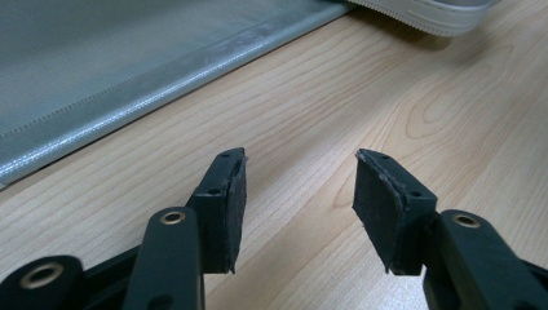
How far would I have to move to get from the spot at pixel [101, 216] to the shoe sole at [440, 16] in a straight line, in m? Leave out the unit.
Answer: 0.251
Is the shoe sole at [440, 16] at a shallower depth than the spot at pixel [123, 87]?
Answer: No.
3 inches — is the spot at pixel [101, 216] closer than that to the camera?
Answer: No.
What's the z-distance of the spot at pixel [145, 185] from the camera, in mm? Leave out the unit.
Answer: 144
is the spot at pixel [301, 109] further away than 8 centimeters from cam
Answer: Yes.
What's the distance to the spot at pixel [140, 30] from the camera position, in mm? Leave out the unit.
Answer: 201
